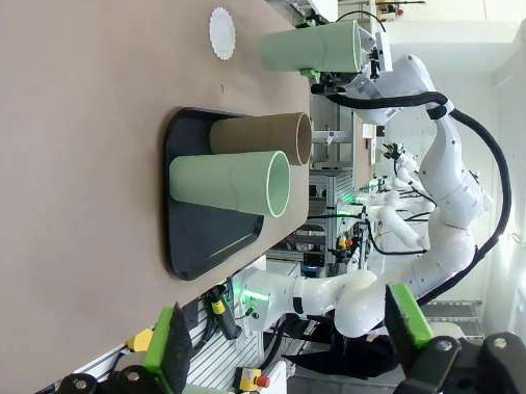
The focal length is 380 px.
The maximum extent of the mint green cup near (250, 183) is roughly 6.4 inches.
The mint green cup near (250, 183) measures 2.6 inches across.
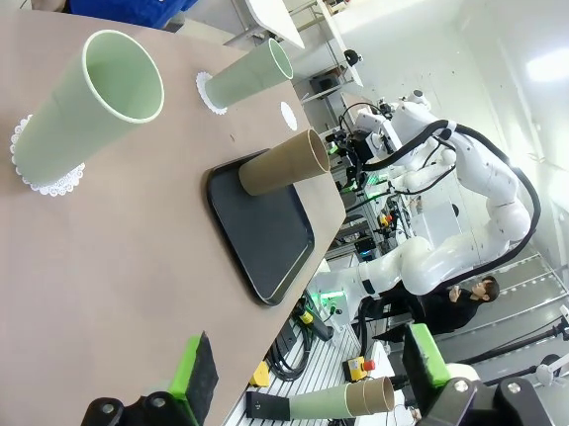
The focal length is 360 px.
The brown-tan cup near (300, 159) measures 2.9 inches across.
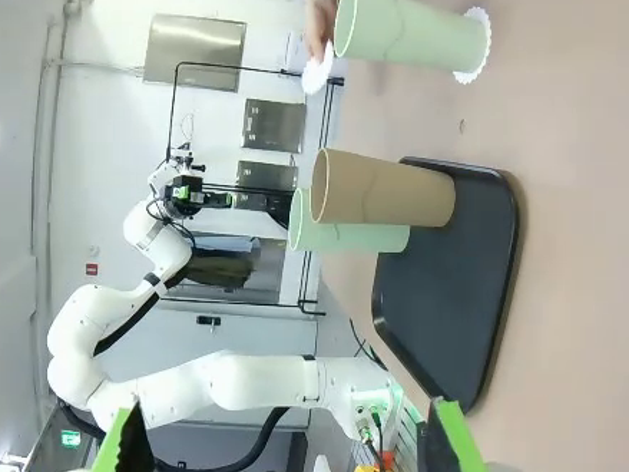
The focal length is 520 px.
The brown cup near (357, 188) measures 2.7 inches across.
